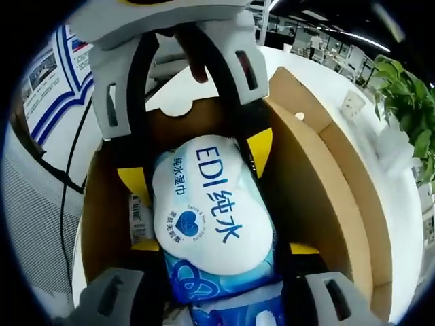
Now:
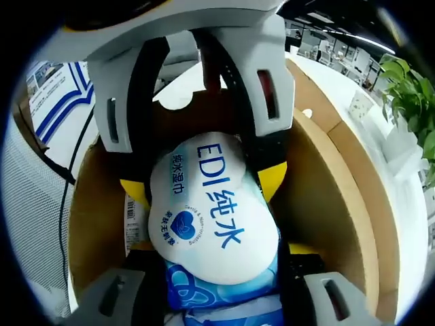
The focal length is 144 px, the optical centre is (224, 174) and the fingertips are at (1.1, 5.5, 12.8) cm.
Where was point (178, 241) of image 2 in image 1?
[183, 238]
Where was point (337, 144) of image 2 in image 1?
[328, 144]
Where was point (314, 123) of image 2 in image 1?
[305, 124]
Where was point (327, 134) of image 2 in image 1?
[319, 135]
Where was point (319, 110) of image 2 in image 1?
[310, 113]
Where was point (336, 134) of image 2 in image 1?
[327, 134]
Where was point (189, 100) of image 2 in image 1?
[189, 107]
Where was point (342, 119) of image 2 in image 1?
[333, 120]
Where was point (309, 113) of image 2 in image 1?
[301, 116]
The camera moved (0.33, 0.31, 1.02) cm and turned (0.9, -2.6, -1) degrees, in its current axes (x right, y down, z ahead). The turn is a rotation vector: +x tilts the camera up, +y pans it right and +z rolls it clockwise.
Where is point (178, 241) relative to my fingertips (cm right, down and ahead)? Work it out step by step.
Same point in image 1: (183, 238)
Lens distortion: noticeable, but triangulation still works here
Corrected for the turn = (183, 238) rotated by (-0.9, 2.6, 1) degrees = (189, 239)
Shift in x = 189 - 178 = 11 px
Pixels from centre = 189 - 224 = -35 px
Depth = (focal length * move right - pixels from centre * move ahead) / shift = (144 * 0.33 - (-35) * 1.02) / 11 = (47.52 - (-35.7)) / 11 = 83.22 / 11 = 7.6 cm
Right of the camera ~ -2.7 cm
Down from the camera ~ 3.9 cm
Offset = (right, down, depth) - fingertips = (-2.7, 3.9, 7.6) - (1.1, 5.5, 12.8) = (-3.8, -1.6, -5.2) cm
Between the fingers? no
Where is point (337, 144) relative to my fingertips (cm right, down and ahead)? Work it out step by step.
Same point in image 1: (328, 144)
Lens distortion: too large to triangulate
Depth ~ 16.3 cm
Right of the camera ~ 16.8 cm
Down from the camera ~ -4.6 cm
Offset = (right, down, depth) - fingertips = (16.8, -4.6, 16.3) - (1.1, 5.5, 12.8) = (15.7, -10.1, 3.5) cm
Between the fingers? no
